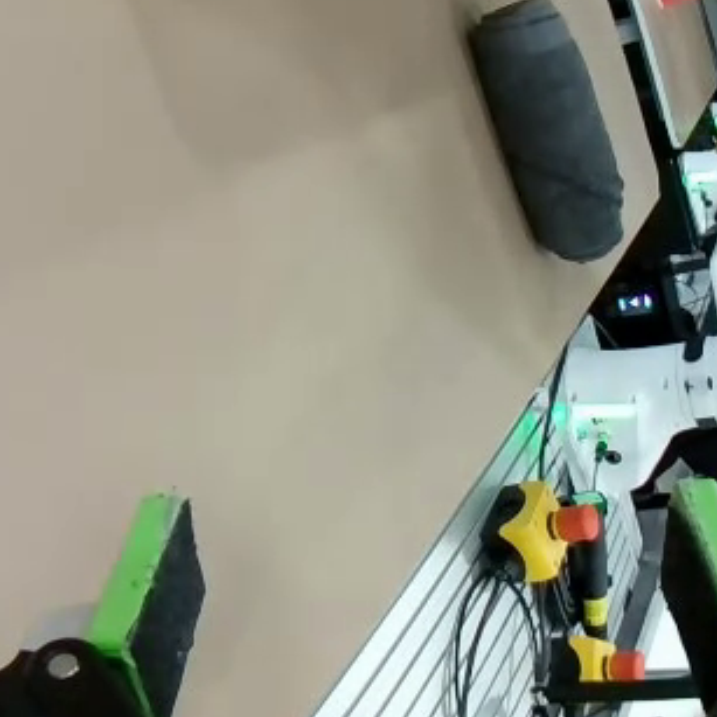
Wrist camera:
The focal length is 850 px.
The true width of the grey towel is 8.4 centimetres.
At full length, the grey towel measures close to 20.6 centimetres.
Seen from the camera, the grey towel lies at a depth of 62.3 centimetres.
